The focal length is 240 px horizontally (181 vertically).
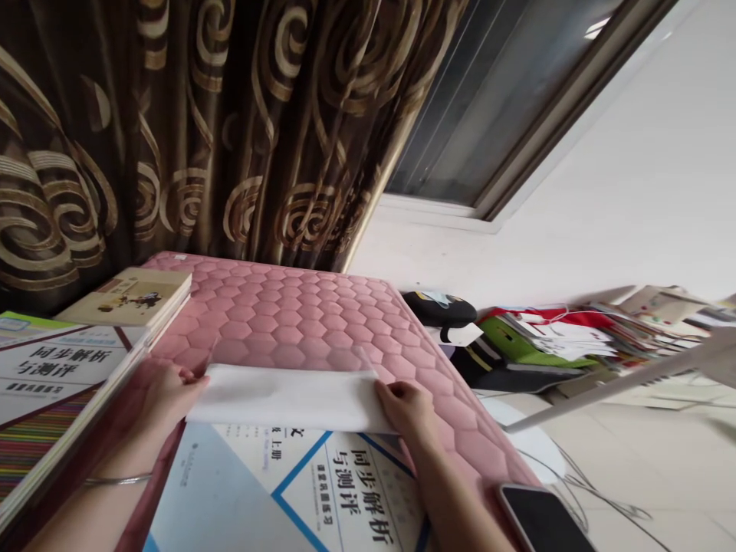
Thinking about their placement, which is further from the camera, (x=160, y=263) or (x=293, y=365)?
(x=160, y=263)

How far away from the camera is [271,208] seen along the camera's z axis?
677 millimetres

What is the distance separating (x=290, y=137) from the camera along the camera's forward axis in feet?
1.867

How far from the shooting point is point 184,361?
0.346m

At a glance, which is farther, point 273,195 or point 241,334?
point 273,195

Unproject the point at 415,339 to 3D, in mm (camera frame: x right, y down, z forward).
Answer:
(100, 200, 641)

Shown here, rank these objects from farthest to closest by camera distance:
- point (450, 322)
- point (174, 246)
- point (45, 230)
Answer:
point (450, 322)
point (174, 246)
point (45, 230)

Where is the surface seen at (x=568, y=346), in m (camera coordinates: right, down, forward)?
(0.812, 0.409, 1.400)

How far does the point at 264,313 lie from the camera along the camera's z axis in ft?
1.760

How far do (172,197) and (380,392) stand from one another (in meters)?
0.759

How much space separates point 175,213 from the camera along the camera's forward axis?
55.2 centimetres

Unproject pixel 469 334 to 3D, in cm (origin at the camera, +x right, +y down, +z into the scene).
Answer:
(40.1, 33.2, 124.8)

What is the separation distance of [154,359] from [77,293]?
0.795 feet

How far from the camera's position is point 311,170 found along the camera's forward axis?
2.143ft

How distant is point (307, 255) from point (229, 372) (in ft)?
1.736

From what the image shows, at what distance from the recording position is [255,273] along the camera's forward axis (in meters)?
0.689

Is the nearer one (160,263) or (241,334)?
(241,334)

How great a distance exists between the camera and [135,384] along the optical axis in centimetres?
28.8

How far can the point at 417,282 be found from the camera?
1241 mm

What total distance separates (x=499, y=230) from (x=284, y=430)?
44.90 inches

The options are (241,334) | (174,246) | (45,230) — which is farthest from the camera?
(174,246)

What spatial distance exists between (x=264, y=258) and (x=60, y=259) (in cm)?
56.5

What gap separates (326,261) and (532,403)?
1.430 metres
